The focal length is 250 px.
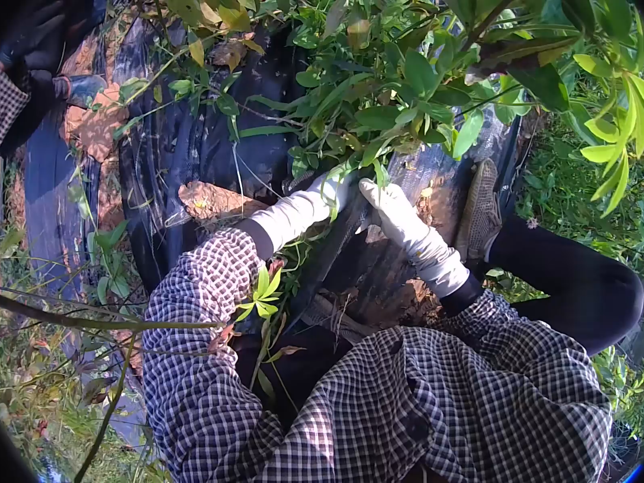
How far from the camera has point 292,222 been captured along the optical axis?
0.327m

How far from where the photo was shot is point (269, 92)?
1.146ft

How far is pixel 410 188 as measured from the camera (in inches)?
17.71

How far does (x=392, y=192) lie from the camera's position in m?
0.347

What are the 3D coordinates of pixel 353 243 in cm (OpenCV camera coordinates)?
(6.3, 0.5, 49.3)

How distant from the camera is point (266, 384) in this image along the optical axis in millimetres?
231

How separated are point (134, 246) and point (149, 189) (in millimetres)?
134

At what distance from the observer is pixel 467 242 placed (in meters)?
0.494

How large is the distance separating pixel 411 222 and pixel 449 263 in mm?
82

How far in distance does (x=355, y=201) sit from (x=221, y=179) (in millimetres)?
280

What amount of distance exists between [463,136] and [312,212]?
23.3 centimetres

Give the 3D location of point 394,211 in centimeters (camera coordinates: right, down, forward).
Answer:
(10.1, -4.1, 33.5)

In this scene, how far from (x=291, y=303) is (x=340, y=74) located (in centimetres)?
45.4

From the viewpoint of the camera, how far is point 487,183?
16.41 inches

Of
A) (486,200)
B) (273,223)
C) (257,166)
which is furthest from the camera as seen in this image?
(486,200)

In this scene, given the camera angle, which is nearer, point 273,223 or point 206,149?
point 273,223

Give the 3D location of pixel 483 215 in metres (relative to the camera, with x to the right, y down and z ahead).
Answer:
(0.345, -0.054, 0.447)

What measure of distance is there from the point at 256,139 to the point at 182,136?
7.05 inches

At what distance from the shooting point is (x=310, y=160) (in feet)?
1.209

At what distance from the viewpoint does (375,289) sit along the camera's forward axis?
52.1 centimetres

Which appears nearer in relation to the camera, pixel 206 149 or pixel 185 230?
pixel 206 149

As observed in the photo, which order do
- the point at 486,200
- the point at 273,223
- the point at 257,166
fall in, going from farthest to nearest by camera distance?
the point at 486,200
the point at 257,166
the point at 273,223
